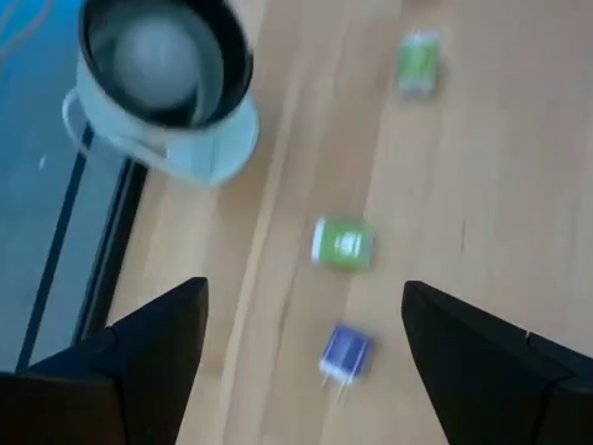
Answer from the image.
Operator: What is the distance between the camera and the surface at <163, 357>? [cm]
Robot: About 7.2 centimeters from the camera.
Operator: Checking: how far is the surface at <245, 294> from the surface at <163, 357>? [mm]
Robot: The distance is about 277 millimeters.
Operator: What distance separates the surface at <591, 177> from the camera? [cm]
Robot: Approximately 27.7 centimeters.
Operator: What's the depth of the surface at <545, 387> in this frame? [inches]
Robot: I'd estimate 2.4 inches.
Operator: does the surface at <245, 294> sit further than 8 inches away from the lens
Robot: yep
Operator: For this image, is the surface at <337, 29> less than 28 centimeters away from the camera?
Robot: nope
